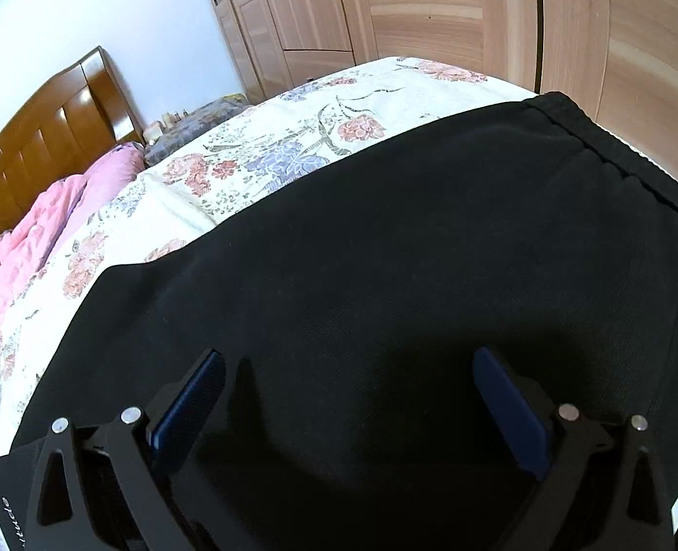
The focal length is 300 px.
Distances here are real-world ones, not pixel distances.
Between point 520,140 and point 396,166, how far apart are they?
0.08 meters

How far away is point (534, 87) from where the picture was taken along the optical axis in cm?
24.5

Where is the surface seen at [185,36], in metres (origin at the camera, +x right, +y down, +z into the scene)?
(-0.819, -1.228, 1.026)

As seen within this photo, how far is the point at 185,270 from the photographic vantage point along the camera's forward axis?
5.83 inches

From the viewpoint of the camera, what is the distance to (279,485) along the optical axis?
0.08 metres

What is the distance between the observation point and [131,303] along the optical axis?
0.14 meters

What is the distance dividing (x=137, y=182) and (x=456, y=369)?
378 millimetres

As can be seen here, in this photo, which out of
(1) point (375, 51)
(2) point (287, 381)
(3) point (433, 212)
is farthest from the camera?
(1) point (375, 51)

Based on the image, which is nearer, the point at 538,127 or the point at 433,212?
the point at 433,212

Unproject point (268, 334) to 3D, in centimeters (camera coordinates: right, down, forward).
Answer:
(-2.7, 2.3, 11.3)

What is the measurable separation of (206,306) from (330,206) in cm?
7.4

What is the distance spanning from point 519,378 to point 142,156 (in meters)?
1.48

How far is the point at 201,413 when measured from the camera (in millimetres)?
82

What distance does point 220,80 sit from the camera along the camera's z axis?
51.53 inches

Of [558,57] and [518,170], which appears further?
[558,57]

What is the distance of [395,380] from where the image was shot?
95mm

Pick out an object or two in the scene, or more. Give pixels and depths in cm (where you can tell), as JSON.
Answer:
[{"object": "floral sheet", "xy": [273, 153], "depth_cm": 24.3}, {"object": "headboard", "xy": [40, 142]}, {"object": "pink quilt", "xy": [24, 240]}, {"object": "wardrobe", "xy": [447, 2]}]

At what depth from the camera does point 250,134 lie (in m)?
0.28
